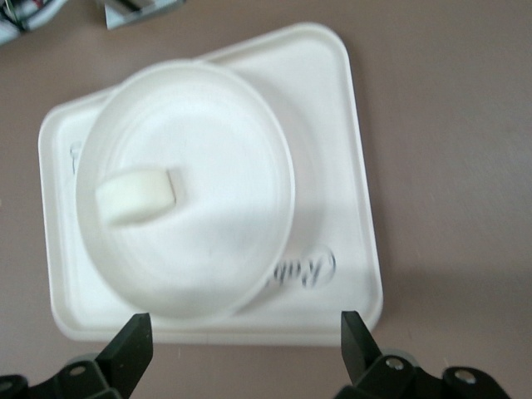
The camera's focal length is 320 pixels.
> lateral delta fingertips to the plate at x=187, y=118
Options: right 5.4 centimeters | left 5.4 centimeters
left 5.4 centimeters
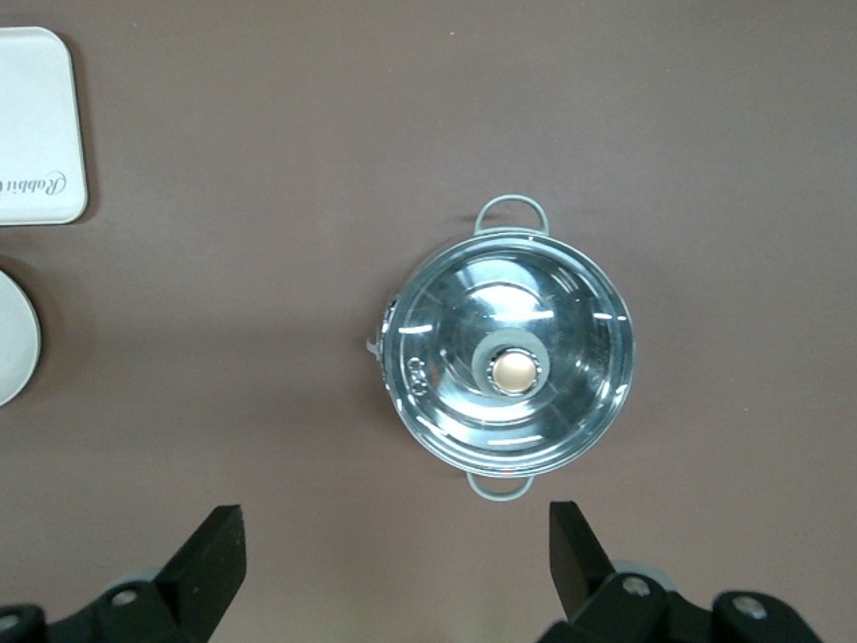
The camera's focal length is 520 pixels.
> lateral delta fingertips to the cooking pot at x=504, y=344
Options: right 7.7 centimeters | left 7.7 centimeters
right 7.7 centimeters
